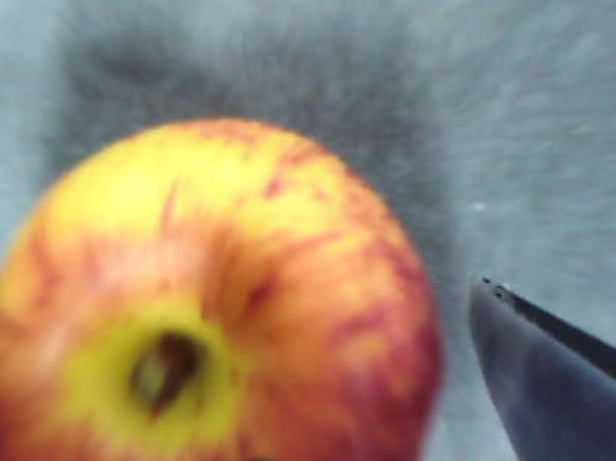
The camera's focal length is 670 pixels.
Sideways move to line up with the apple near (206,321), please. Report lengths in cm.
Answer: Close to 0.6 cm left.
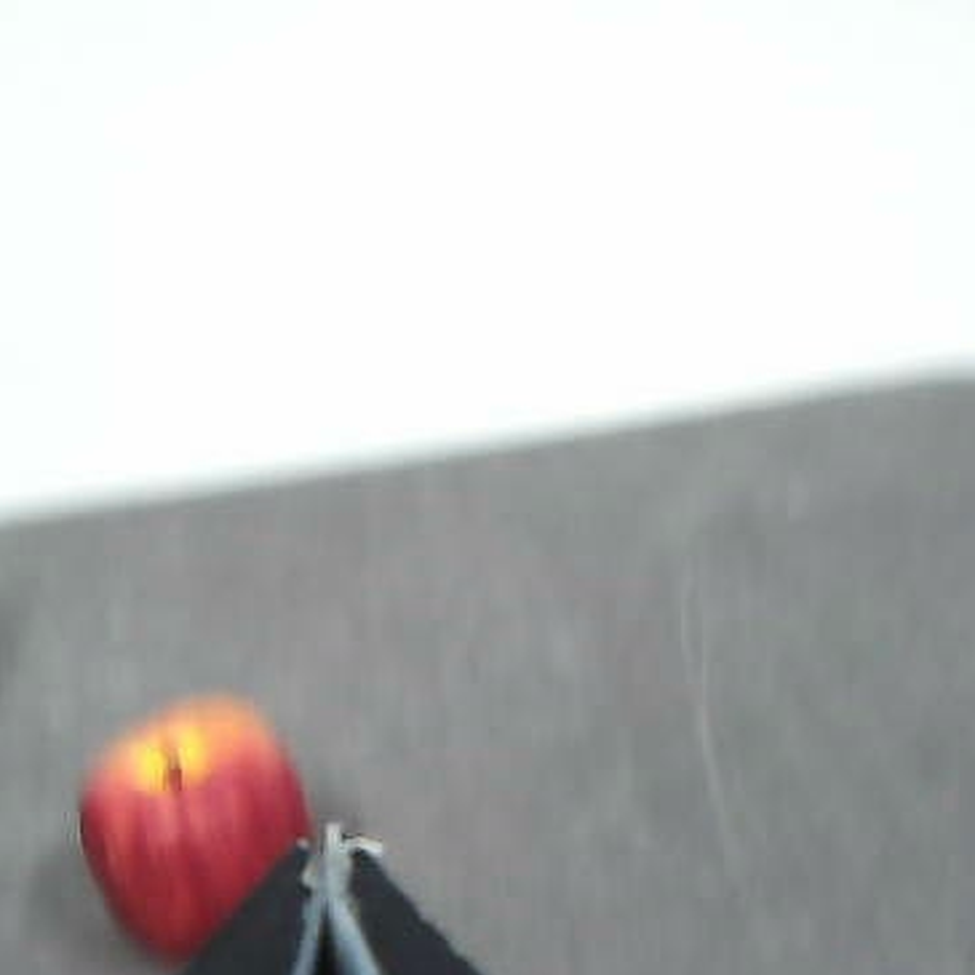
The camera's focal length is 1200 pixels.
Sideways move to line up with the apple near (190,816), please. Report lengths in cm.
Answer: Close to 4.5 cm left.
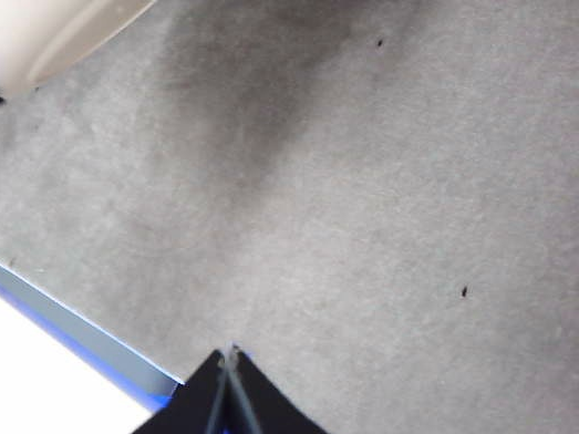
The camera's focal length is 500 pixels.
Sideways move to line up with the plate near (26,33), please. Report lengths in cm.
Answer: Close to 8.0 cm left.
